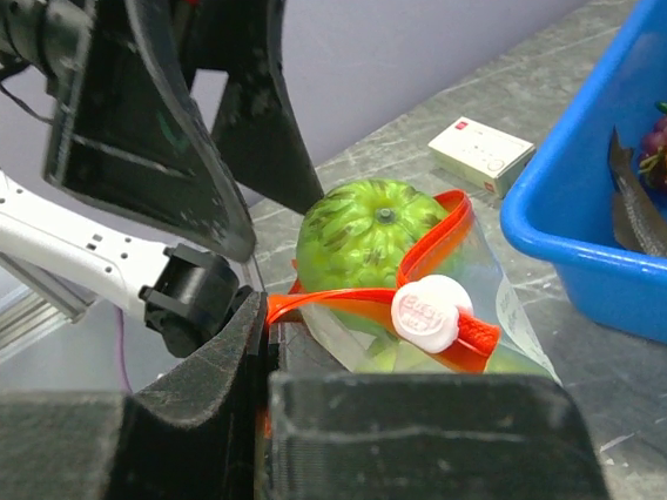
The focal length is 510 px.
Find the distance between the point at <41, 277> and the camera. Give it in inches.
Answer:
27.8 in
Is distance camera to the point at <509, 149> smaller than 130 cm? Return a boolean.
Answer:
True
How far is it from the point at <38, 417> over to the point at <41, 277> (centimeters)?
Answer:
78.8 cm
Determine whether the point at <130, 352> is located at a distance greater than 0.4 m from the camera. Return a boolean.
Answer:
True
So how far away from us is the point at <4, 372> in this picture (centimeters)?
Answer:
74.3 cm
